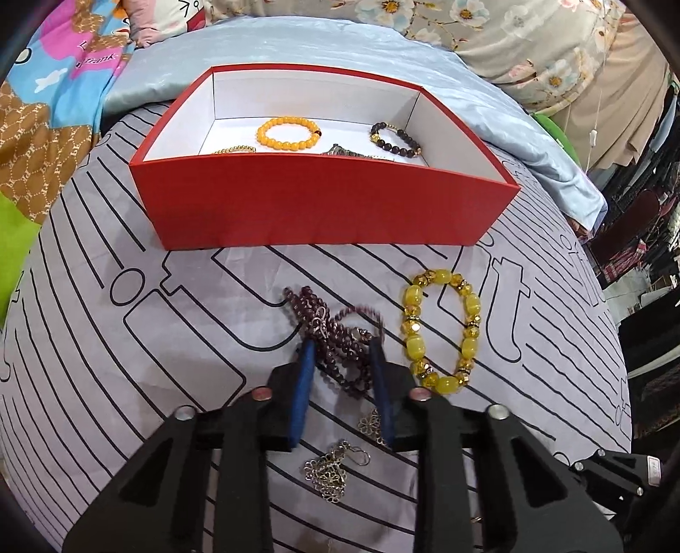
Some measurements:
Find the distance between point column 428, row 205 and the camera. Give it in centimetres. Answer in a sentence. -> The distance between the lens and point column 428, row 205 is 14.4 cm.
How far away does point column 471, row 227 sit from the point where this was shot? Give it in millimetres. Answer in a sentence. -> Point column 471, row 227 lies at roughly 171 mm from the camera.
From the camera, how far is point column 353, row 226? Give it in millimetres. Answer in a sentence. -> The z-distance from the camera to point column 353, row 226 is 152 mm.
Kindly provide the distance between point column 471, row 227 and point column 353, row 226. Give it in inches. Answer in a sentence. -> The direct distance between point column 471, row 227 and point column 353, row 226 works out to 3.5 in.
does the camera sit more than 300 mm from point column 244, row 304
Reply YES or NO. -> NO
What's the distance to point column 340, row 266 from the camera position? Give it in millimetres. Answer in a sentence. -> The estimated depth of point column 340, row 266 from the camera is 157 mm.
